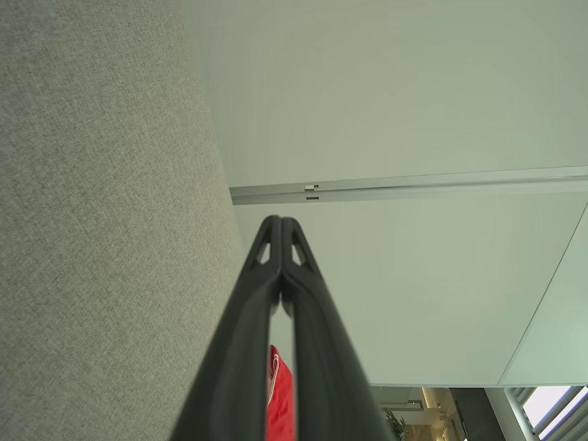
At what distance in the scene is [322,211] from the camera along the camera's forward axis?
0.886 m

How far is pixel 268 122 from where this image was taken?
72.8 cm

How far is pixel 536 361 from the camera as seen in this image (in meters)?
1.267

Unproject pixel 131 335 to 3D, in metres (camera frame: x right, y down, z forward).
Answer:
(-0.109, 0.078, 0.195)

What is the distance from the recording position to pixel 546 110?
0.697m

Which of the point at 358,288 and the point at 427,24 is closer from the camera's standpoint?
the point at 427,24

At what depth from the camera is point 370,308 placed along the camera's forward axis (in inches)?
43.99

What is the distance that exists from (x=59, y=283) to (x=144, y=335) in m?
0.085

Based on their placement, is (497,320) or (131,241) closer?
(131,241)

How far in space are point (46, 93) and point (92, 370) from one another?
150mm

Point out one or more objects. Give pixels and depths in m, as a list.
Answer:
- garment (280, 397): 0.537 m

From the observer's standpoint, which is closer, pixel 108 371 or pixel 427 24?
pixel 108 371

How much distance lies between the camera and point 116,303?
181mm

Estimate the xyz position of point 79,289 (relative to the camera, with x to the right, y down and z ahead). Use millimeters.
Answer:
(-115, 38, 153)

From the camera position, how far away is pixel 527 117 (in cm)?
71.0

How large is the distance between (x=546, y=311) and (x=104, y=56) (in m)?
1.424

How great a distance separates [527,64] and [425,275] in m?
0.635

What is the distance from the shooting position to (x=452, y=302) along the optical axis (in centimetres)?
108.3
